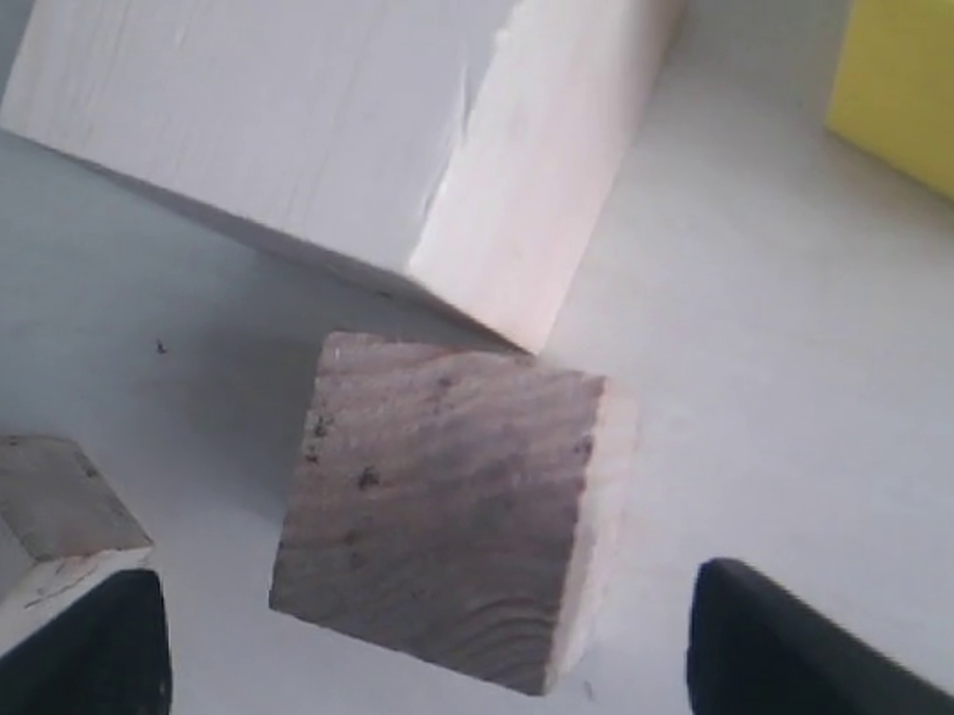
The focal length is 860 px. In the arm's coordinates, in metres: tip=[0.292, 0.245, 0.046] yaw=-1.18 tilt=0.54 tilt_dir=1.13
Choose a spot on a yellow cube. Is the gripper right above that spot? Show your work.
Yellow cube: at (907, 101)
Going straight down, the gripper lands at: (461, 609)
Error right in the picture ≈ 0.064 m
Error up in the picture ≈ 0.081 m
Picture right, in the arm's axes = (cos(yaw), sin(yaw)) = (cos(-1.18), sin(-1.18)) = (0.381, -0.925)
Picture up, in the arm's axes = (-sin(yaw), cos(yaw)) = (0.925, 0.381)
Move = error right × picture right + error up × picture up = 0.064 × (0.381, -0.925) + 0.081 × (0.925, 0.381) = (0.099, -0.028) m
Goal = tip + move = (0.292, 0.245) + (0.099, -0.028) = (0.391, 0.217) m
Distance to move = √(0.099² + (-0.028)²) = 0.103 m
Lined up (within 0.02 m)? 0.103 ≥ 0.02, so no
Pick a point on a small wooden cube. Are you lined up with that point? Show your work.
Small wooden cube: at (459, 499)
Going straight down, the gripper lands at: (461, 609)
Error right in the picture ≈ -0.001 m
Error up in the picture ≈ 0.017 m
Picture right, in the arm's axes = (cos(yaw), sin(yaw)) = (cos(-1.18), sin(-1.18)) = (0.381, -0.925)
Picture up, in the arm's axes = (-sin(yaw), cos(yaw)) = (0.925, 0.381)
Move = error right × picture right + error up × picture up = -0.001 × (0.381, -0.925) + 0.017 × (0.925, 0.381) = (0.015, 0.007) m
Goal = tip + move = (0.292, 0.245) + (0.015, 0.007) = (0.307, 0.252) m
Distance to move = √(0.015² + 0.007²) = 0.017 m
Lined up (within 0.02 m)? 0.017 < 0.02, so yes
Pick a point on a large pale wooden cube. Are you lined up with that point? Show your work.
Large pale wooden cube: at (427, 148)
Going straight down, the gripper lands at: (461, 609)
Error right in the picture ≈ 0.003 m
Error up in the picture ≈ 0.064 m
Picture right, in the arm's axes = (cos(yaw), sin(yaw)) = (cos(-1.18), sin(-1.18)) = (0.381, -0.925)
Picture up, in the arm's axes = (-sin(yaw), cos(yaw)) = (0.925, 0.381)
Move = error right × picture right + error up × picture up = 0.003 × (0.381, -0.925) + 0.064 × (0.925, 0.381) = (0.060, 0.022) m
Goal = tip + move = (0.292, 0.245) + (0.060, 0.022) = (0.352, 0.267) m
Distance to move = √(0.060² + 0.022²) = 0.064 m
Lined up (within 0.02 m)? 0.064 ≥ 0.02, so no
